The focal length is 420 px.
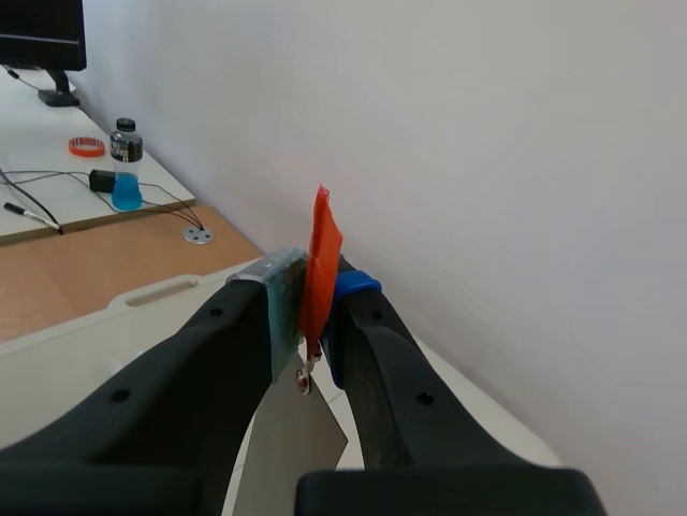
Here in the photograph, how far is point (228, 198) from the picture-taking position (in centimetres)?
113.6

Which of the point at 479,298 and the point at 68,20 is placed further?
the point at 68,20

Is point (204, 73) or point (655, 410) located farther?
point (204, 73)

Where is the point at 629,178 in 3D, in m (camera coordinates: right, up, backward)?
(0.366, 0.100, -0.542)

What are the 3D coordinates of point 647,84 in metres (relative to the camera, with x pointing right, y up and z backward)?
(0.362, 0.207, -0.502)

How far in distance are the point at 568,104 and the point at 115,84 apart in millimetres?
1383

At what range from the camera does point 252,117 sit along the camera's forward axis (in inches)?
38.61

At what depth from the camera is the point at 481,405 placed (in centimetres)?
59.4

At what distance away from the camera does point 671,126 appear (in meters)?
0.499

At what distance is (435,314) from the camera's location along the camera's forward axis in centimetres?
80.6

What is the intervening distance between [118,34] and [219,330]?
1.526 metres

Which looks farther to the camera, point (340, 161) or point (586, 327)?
point (340, 161)

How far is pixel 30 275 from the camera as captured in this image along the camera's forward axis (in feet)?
2.697

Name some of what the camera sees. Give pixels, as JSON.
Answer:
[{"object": "orange handle", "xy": [320, 251]}, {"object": "metal plate", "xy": [302, 429]}]

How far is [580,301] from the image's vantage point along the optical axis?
0.624 m

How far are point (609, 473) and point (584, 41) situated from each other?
652 millimetres

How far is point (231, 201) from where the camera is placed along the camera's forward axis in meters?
1.133

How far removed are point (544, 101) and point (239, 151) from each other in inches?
28.30
